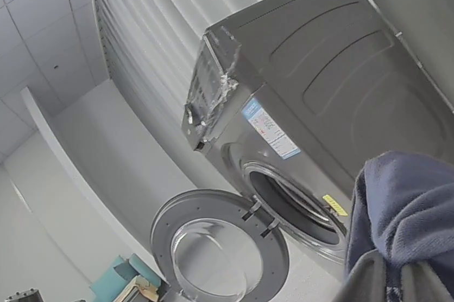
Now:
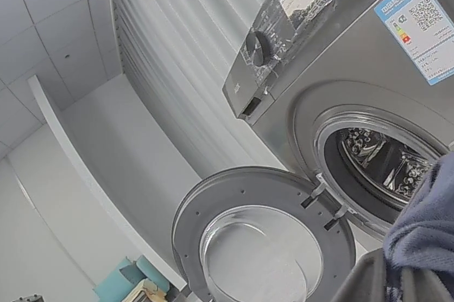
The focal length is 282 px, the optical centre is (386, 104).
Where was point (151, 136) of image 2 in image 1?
[139, 139]
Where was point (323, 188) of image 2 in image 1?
[260, 206]
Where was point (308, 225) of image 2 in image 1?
[249, 234]
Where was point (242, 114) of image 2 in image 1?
[196, 149]
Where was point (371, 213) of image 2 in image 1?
[294, 226]
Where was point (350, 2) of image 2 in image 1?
[230, 103]
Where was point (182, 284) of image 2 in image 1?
[166, 280]
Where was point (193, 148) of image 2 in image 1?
[178, 151]
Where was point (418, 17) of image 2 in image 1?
[263, 122]
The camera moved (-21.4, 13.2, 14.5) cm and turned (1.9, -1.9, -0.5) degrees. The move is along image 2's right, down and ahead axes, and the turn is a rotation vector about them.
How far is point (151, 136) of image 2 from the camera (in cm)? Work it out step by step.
In image 1: (139, 139)
Lens distortion: too large to triangulate
Depth ≈ 326.1 cm
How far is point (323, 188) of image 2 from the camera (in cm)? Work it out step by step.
In image 1: (260, 206)
Lens distortion: too large to triangulate
Depth ≈ 64.2 cm
